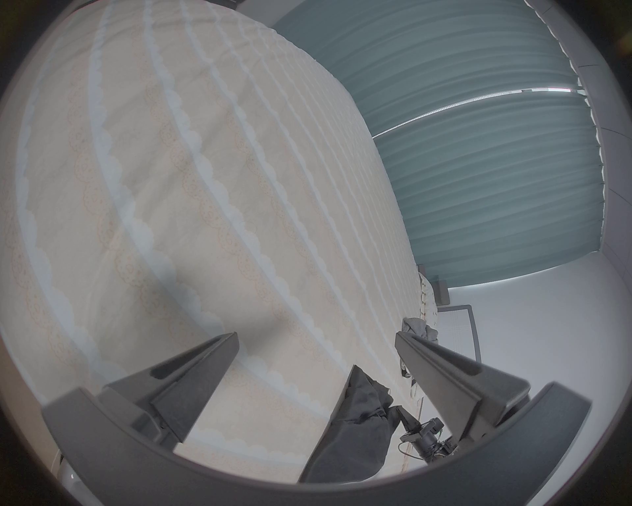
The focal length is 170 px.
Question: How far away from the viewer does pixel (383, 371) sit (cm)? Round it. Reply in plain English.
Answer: In camera coordinates, pixel (383, 371) has a depth of 37 cm.

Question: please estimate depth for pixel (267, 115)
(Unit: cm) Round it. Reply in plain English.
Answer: In this image, the depth of pixel (267, 115) is roughly 20 cm.

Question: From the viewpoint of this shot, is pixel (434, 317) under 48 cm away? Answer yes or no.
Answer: no

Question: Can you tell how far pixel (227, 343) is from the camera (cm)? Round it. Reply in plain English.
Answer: Pixel (227, 343) sits 8 cm from the camera.

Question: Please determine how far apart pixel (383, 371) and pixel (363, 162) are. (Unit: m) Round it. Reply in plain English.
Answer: From pixel (383, 371) to pixel (363, 162) it is 0.68 m.

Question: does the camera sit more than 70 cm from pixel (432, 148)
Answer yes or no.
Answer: yes

